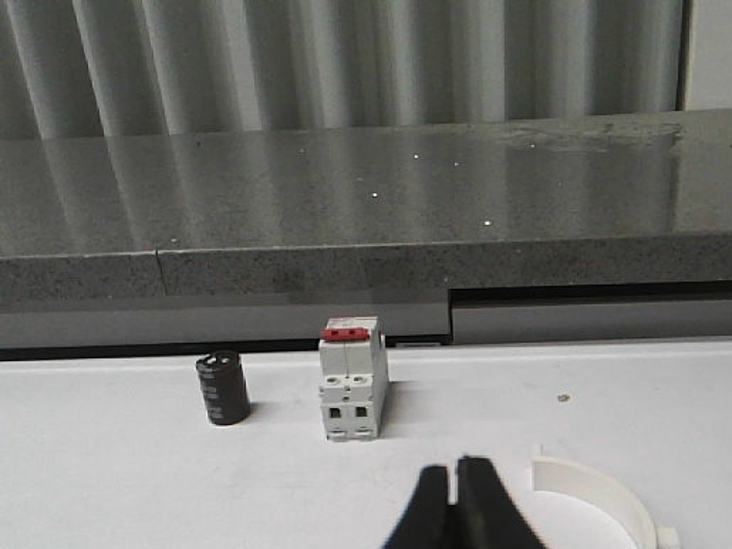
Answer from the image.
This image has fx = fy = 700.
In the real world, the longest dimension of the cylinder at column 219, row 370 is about 5 cm.
